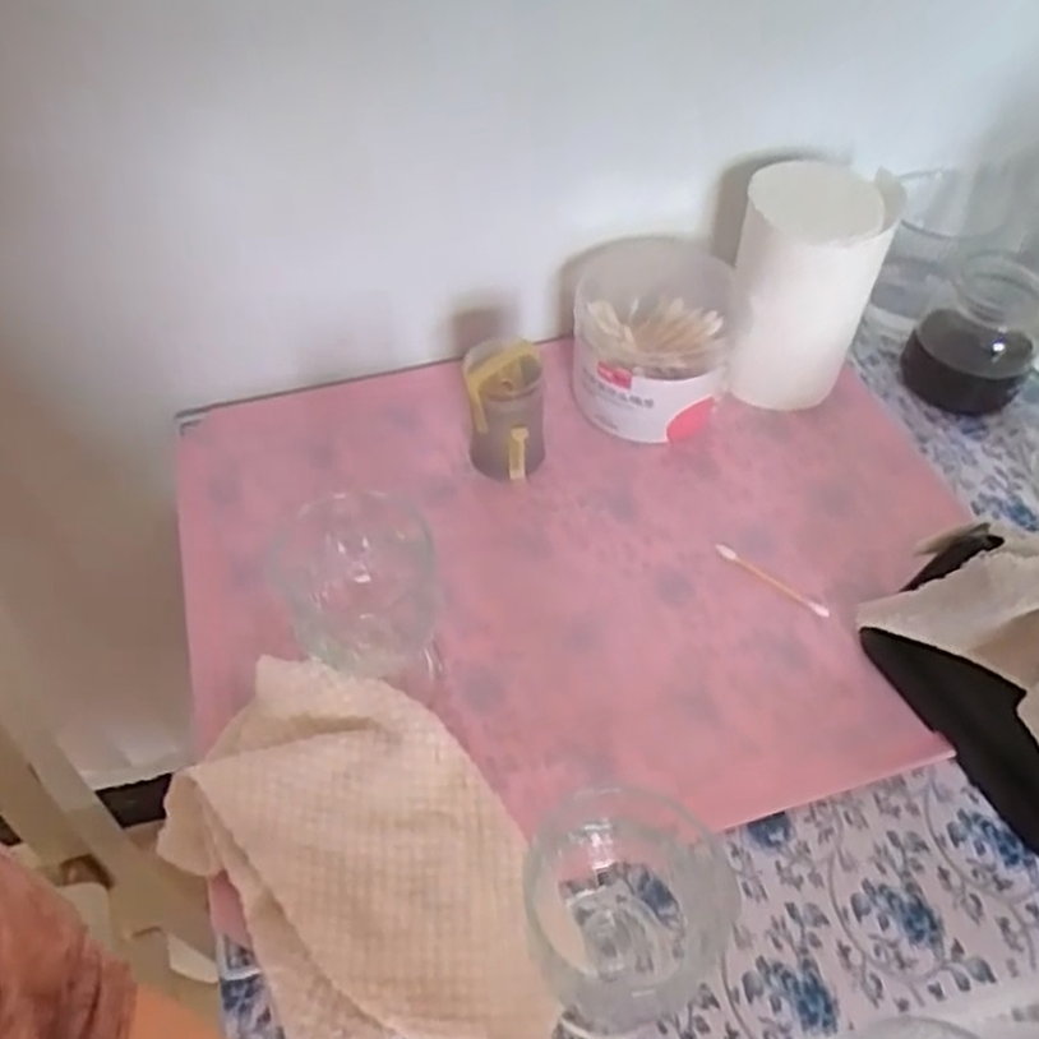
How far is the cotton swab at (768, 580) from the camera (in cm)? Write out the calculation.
Opposite edges: (714, 546), (829, 615)
Actual size ≈ 7.4 cm
Apparent size = √((829 − 714)² + (615 − 546)²) = 134 px
Focal length ≈ 890 px
Distance from the camera = focal length × actual size ÷ apparent size = 890 × 7.4 ÷ 134 = 49.1 cm
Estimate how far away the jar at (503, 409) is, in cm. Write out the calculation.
Opposite edges: (500, 339), (510, 479)
Actual size ≈ 8.2 cm
Apparent size = √((510 − 500)² + (479 − 339)²) = 140 px
Distance from the camera = focal length × actual size ÷ apparent size = 890 × 8.2 ÷ 140 = 52.1 cm
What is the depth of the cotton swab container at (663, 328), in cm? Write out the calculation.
Opposite edges: (651, 236), (651, 444)
Actual size ≈ 13.0 cm
Apparent size = 444 − 236 = 208 px
Distance from the camera = focal length × actual size ÷ apparent size = 890 × 13.0 ÷ 208 = 55.6 cm
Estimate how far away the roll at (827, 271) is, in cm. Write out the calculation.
Opposite edges: (829, 161), (787, 411)
Actual size ≈ 15.2 cm
Apparent size = √((829 − 787)² + (411 − 161)²) = 254 px
Distance from the camera = focal length × actual size ÷ apparent size = 890 × 15.2 ÷ 254 = 53.3 cm
